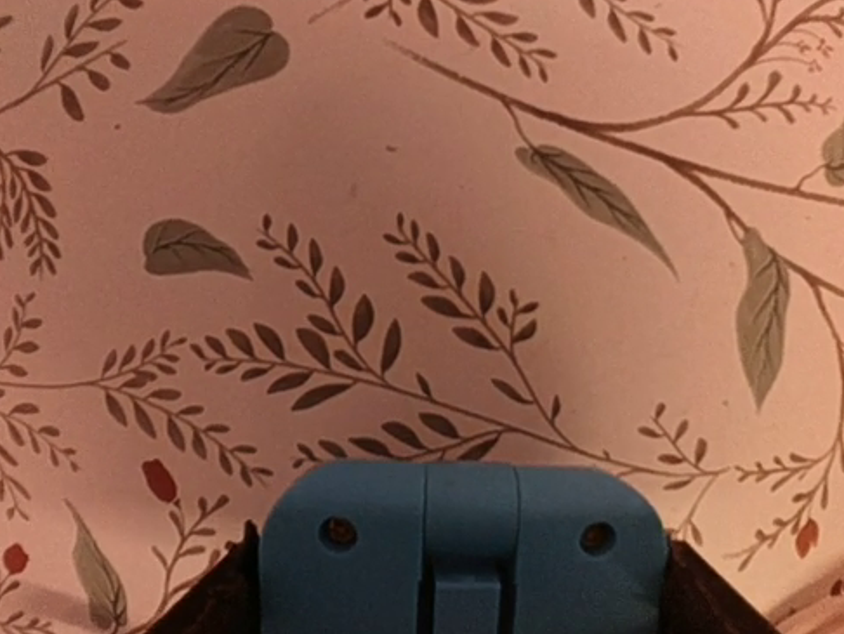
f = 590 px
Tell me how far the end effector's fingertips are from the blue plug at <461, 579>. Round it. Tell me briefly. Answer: The distance from the fingertips to the blue plug at <461, 579> is 0.01 m.
